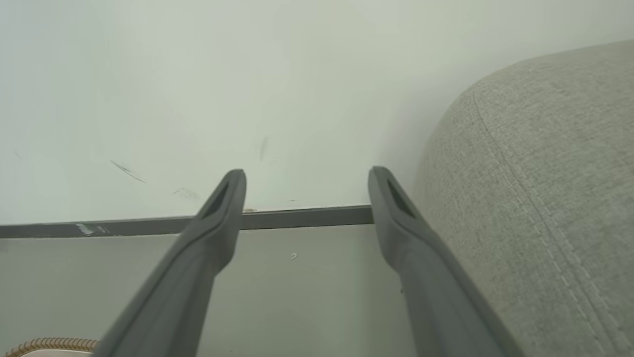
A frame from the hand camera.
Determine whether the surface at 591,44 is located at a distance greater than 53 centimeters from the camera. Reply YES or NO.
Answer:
NO
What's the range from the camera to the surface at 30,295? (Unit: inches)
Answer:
approx. 22.3 inches
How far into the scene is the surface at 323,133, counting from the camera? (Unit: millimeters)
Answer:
approx. 434 millimeters
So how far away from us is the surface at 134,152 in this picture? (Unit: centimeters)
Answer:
approx. 47.9 centimeters
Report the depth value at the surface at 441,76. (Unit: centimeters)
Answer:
approx. 36.7 centimeters
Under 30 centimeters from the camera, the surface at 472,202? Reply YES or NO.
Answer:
YES
